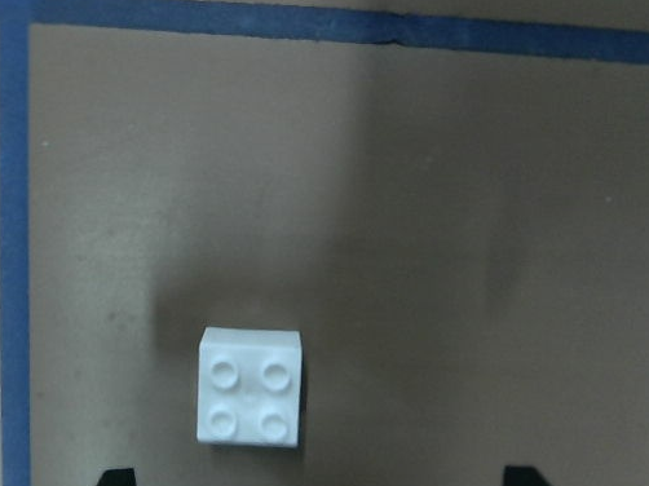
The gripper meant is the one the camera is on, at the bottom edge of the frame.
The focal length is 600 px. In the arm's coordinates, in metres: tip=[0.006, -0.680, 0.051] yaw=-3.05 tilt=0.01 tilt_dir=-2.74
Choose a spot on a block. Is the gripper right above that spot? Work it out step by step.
Block: pixel (248, 367)
Where the gripper would land: (311, 408)
Offset right in the picture ≈ -0.020 m
Offset up in the picture ≈ 0.021 m
Picture right, in the arm's axes = (cos(yaw), sin(yaw)) = (cos(-3.05), sin(-3.05)) = (-0.996, -0.091)
Picture up, in the arm's axes = (-sin(yaw), cos(yaw)) = (0.091, -0.996)
Move = offset right × picture right + offset up × picture up = -0.020 × (-0.996, -0.091) + 0.021 × (0.091, -0.996) = (0.022, -0.019) m
New position = tip + move = (0.006, -0.680) + (0.022, -0.019) = (0.028, -0.699) m
Length of the move = √(0.022² + (-0.019)²) = 0.029 m
Lined up (within 0.02 m)? 0.029 ≥ 0.02, so no
